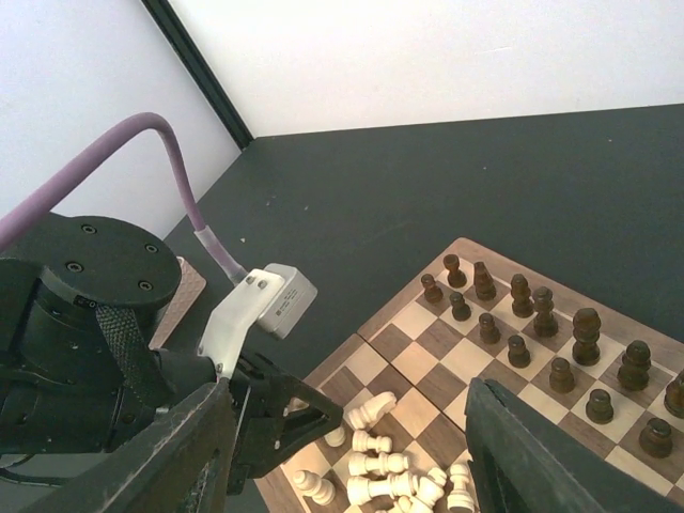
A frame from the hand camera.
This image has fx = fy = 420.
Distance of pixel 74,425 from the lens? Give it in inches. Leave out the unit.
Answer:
7.8
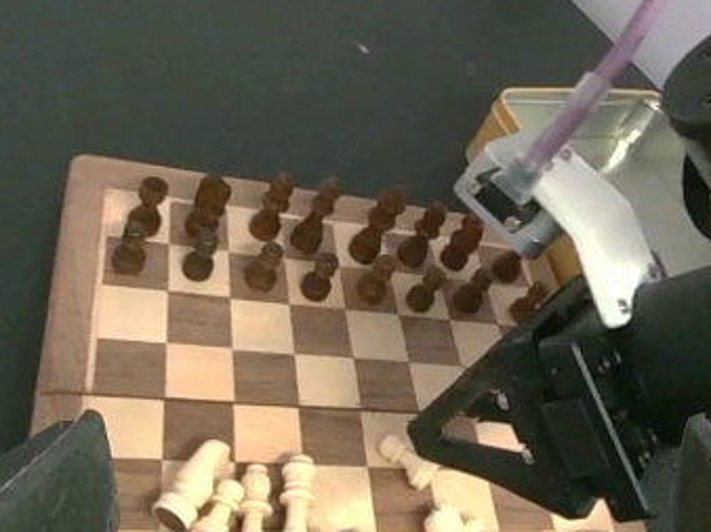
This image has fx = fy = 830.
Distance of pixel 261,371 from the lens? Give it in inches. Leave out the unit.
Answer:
15.6
